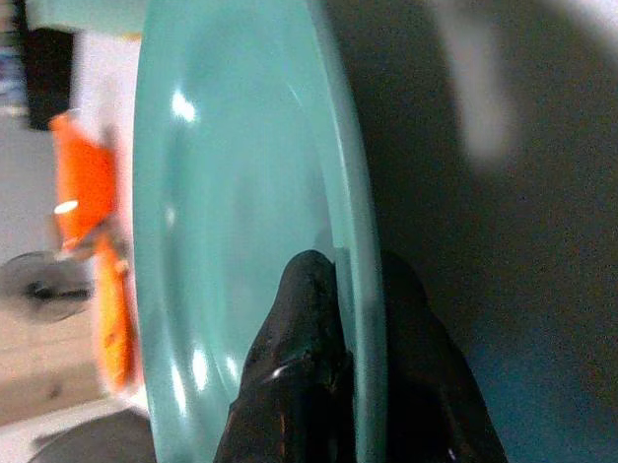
[request] Need depth of the point at <221, 73> from the camera.
A) 7 centimeters
B) 3 centimeters
C) 15 centimeters
D) 2 centimeters
[reply] C
[request] How far away does the point at <175, 84> sit from the point where this was shot?
A) 11 centimeters
B) 17 centimeters
[reply] B
[request] What's the camera's distance to the point at <232, 191>?
A) 34 centimeters
B) 16 centimeters
C) 73 centimeters
D) 7 centimeters
[reply] B
[request] Kindly provide the distance between the point at <482, 142> and the point at <367, 221>. In centimeters, please. Roughly is fine.
[reply] 6 centimeters
[request] How much farther away does the point at <239, 141> sit than the point at <367, 221>?
A) 8 centimeters
B) 15 centimeters
[reply] A
[request] Work out how far the point at <159, 96> is from the camera's viewpoint.
A) 32 centimeters
B) 56 centimeters
C) 99 centimeters
D) 18 centimeters
[reply] D
[request] Taking depth into account, what's the distance between the point at <175, 84> and the point at <232, 191>?
A) 18 centimeters
B) 10 centimeters
C) 6 centimeters
D) 3 centimeters
[reply] C
